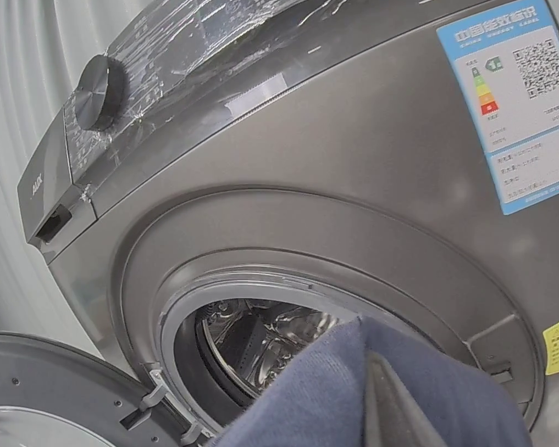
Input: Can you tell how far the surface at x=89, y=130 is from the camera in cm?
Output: 22.6 cm
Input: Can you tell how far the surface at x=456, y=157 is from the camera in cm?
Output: 13.0 cm
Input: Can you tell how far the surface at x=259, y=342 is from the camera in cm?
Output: 59.0 cm
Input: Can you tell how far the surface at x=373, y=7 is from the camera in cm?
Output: 11.8 cm
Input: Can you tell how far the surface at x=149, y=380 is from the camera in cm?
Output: 36.5 cm
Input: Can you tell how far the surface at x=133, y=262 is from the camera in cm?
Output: 27.8 cm
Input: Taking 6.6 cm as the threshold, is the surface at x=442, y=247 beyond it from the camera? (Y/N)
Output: Y
